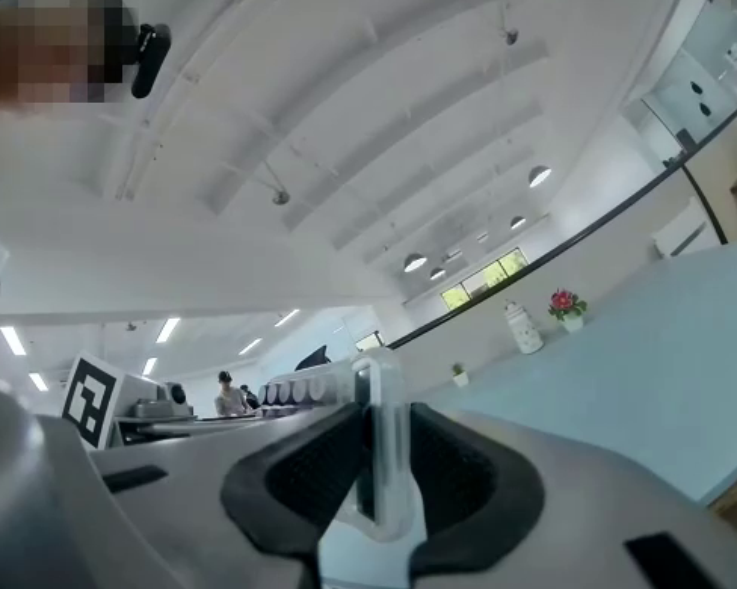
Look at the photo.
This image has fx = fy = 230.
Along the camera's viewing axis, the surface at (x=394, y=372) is 0.11 m out.
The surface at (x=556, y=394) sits 0.37 m from the camera.
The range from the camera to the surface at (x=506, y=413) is 0.43 m.
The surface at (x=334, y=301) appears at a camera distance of 4.51 m.
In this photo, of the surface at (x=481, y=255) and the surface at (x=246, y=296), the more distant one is the surface at (x=481, y=255).
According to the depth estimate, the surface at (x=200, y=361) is 4.92 m from the camera.
